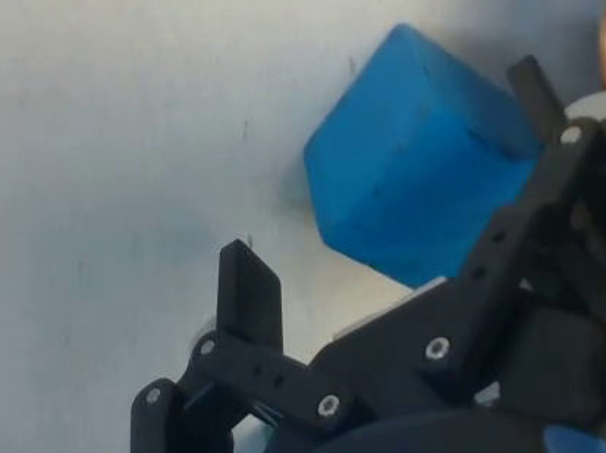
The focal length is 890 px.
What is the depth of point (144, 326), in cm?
32.3
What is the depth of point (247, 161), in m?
0.281
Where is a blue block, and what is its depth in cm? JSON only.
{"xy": [424, 145], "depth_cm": 21.7}
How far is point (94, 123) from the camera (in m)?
0.269
